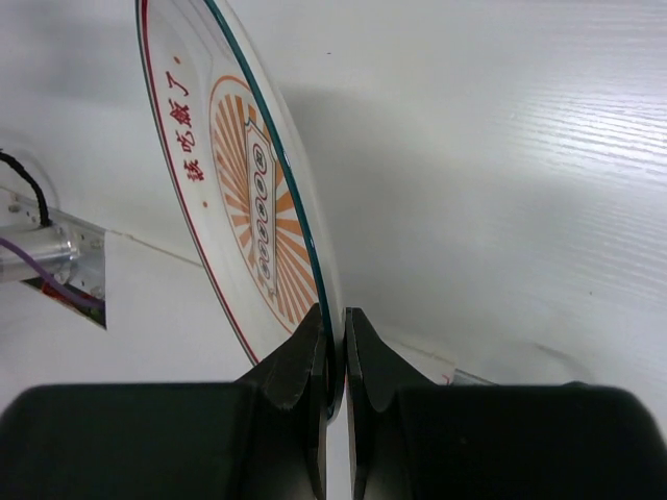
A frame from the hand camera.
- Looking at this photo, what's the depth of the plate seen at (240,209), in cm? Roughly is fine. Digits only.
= 21
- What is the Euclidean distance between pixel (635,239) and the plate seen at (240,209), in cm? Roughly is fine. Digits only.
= 23
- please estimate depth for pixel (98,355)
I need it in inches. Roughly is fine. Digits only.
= 21
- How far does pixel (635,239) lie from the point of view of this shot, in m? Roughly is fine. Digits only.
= 0.24
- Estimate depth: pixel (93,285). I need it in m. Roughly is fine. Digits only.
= 0.49
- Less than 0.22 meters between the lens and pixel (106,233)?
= no
